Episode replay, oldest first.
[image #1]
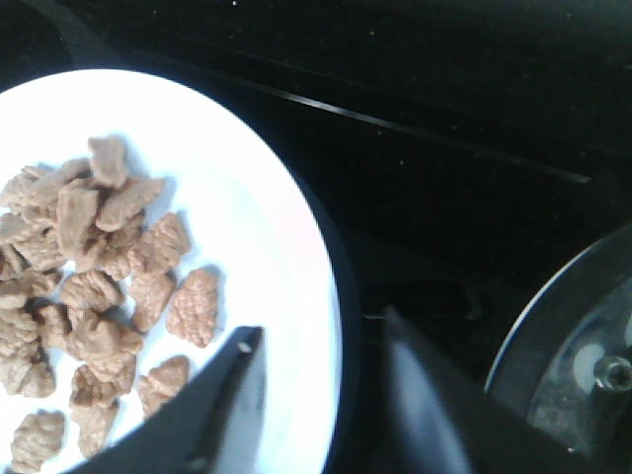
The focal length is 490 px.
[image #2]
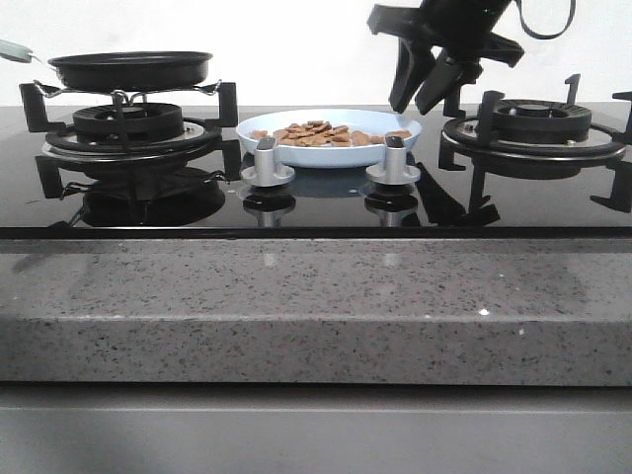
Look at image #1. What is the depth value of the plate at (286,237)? Around 142 millimeters
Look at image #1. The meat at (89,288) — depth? Around 178 millimeters
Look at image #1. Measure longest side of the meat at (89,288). Around 23 millimeters
